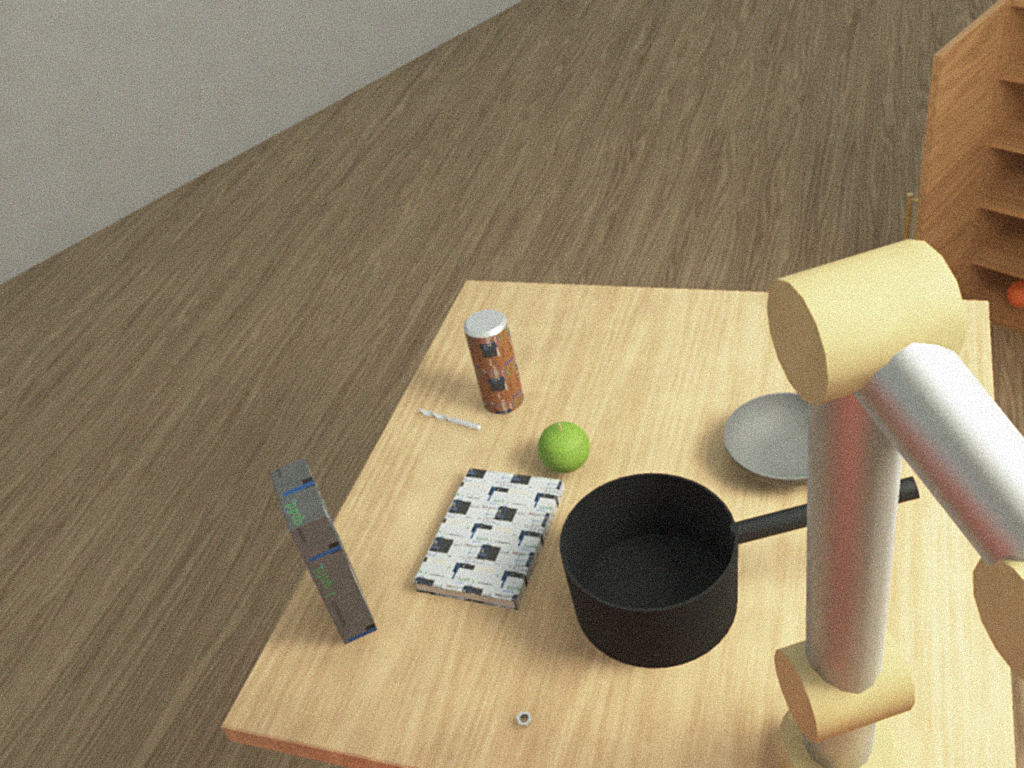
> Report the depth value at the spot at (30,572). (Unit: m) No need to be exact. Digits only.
2.1
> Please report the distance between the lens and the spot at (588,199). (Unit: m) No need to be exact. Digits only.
2.9
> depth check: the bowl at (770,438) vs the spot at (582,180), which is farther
spot at (582,180)
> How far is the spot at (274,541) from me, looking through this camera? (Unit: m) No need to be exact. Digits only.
2.1
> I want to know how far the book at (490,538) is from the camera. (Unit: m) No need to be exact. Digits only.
1.1
